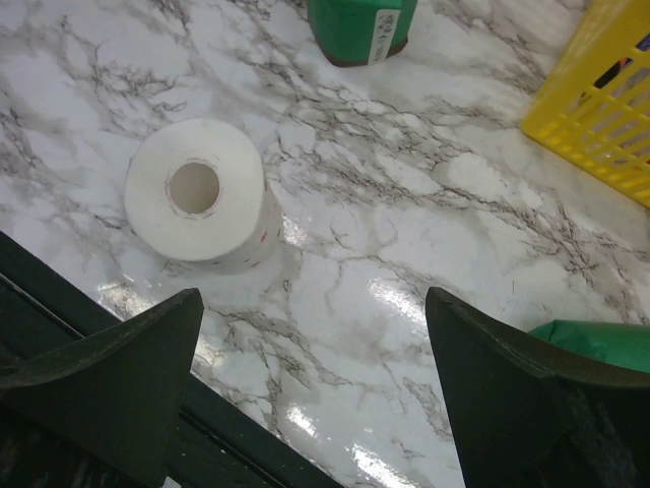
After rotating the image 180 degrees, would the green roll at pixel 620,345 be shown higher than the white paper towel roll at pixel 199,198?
yes
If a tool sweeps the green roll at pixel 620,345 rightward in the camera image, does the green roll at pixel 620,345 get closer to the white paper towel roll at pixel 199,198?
no
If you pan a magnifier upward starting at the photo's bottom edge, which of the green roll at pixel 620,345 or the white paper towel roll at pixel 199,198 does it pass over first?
the green roll
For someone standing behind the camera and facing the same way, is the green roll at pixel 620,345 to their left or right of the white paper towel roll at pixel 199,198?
right
